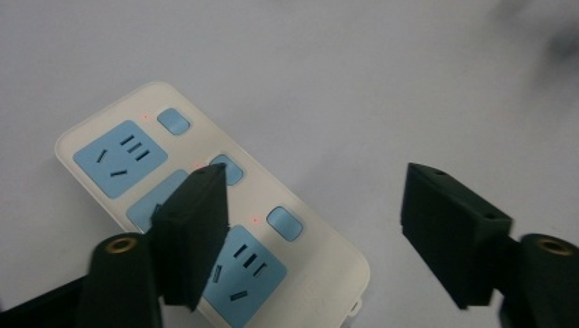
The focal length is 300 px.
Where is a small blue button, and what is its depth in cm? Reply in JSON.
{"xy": [284, 223], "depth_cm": 15.5}
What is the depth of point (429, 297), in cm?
17.7
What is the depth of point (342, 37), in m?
0.26
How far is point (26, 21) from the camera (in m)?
0.22
